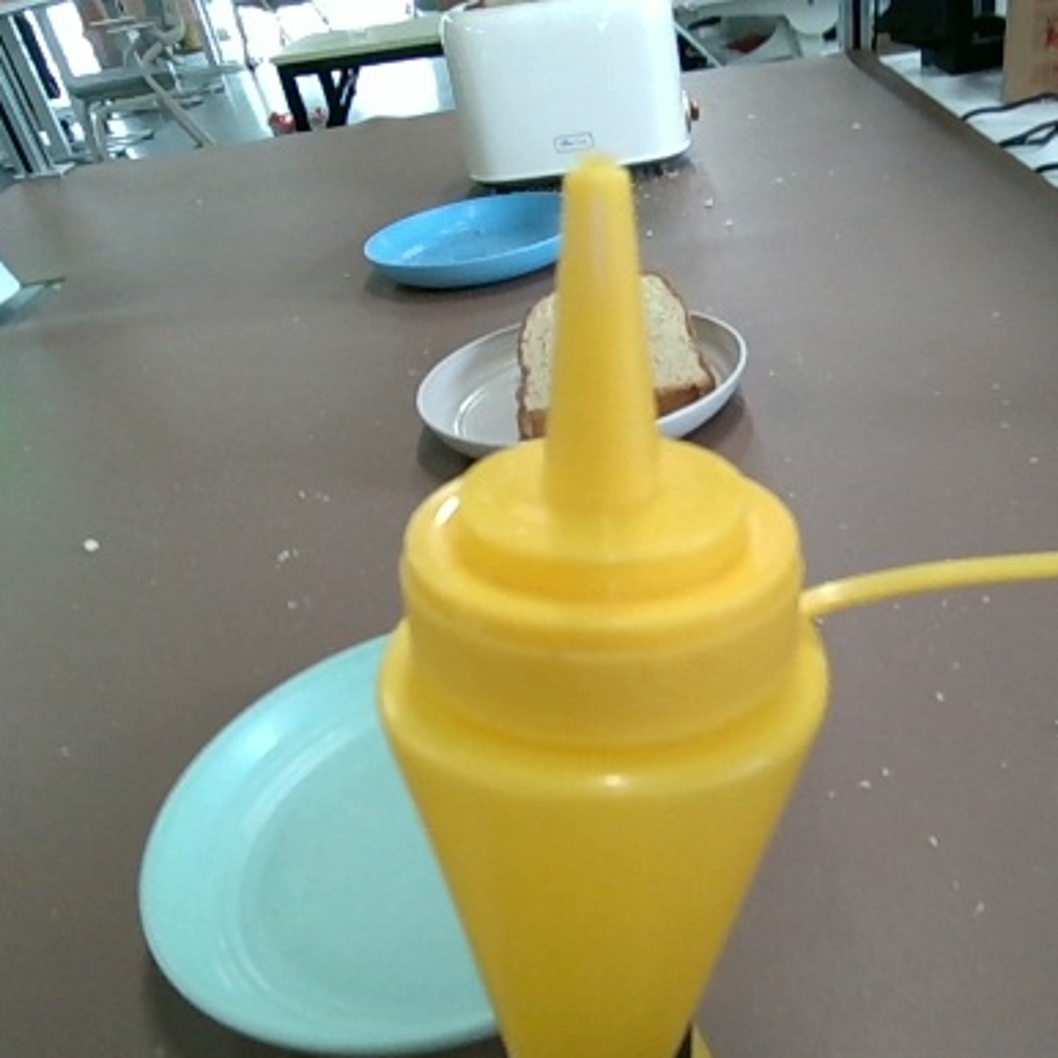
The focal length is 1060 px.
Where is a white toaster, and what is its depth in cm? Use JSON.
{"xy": [557, 80], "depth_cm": 101.1}
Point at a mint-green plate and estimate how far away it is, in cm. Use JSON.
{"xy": [294, 903], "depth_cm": 35.5}
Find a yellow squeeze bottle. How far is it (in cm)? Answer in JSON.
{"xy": [607, 672], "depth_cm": 8.9}
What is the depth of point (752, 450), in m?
0.583
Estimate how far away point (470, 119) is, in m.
1.032
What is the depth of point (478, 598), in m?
0.090
